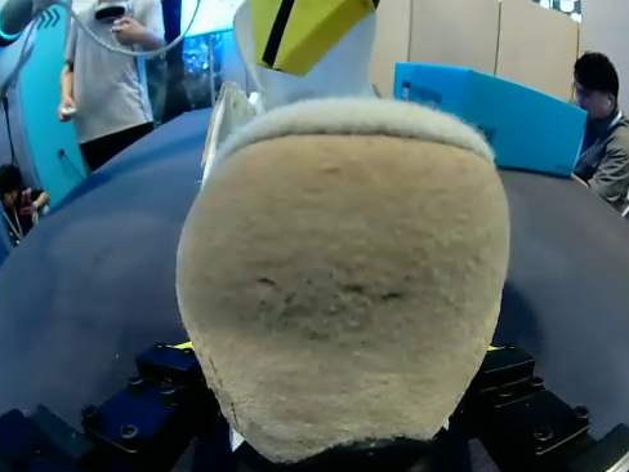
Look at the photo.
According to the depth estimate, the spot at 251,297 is 47mm from the camera.
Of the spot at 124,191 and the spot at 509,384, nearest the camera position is the spot at 509,384.
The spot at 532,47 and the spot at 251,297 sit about 2776mm from each other.
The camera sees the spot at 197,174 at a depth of 324mm.
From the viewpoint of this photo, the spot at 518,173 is 330mm away.
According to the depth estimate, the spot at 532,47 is 1310mm from the camera.
